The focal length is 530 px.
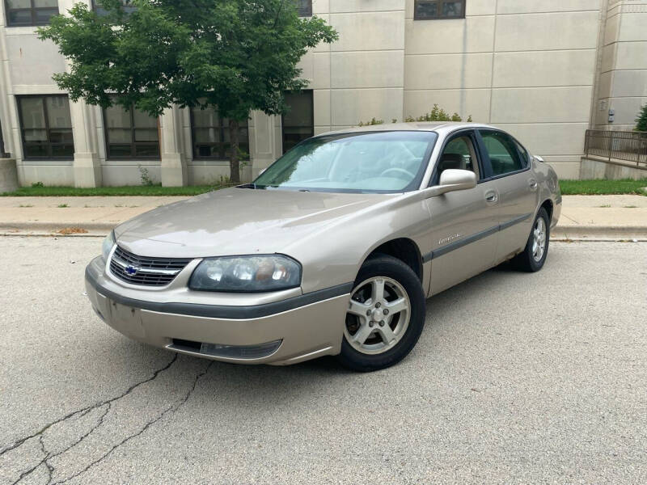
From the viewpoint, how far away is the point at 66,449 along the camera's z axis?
2682 mm

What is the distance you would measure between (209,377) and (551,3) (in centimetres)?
1593

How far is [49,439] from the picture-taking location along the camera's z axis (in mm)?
2777

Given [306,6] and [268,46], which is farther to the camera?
[306,6]

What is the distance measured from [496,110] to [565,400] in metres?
14.4

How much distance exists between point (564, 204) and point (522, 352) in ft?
23.5

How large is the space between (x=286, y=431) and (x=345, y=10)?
1425 centimetres

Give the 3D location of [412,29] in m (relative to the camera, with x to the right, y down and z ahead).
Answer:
(2.68, -6.39, 15.97)

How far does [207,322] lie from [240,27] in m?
8.71

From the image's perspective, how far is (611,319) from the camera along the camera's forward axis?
4.37 meters

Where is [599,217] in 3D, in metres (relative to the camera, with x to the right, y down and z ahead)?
(4.43, -0.41, 8.53)

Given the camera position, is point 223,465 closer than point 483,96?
Yes

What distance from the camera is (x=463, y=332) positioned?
416cm

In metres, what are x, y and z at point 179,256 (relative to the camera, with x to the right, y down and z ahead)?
(-0.81, 0.08, 2.99)

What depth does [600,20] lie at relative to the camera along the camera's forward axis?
62.7ft

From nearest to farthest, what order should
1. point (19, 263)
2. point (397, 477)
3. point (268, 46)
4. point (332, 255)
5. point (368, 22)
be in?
point (397, 477), point (332, 255), point (19, 263), point (268, 46), point (368, 22)

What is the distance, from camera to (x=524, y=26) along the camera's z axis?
50.6ft

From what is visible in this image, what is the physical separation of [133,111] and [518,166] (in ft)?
45.0

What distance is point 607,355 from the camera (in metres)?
3.68

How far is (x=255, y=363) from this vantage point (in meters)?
2.92

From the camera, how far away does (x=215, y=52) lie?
10250 millimetres

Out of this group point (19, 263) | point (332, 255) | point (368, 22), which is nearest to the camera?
point (332, 255)

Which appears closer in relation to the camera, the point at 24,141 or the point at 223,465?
the point at 223,465
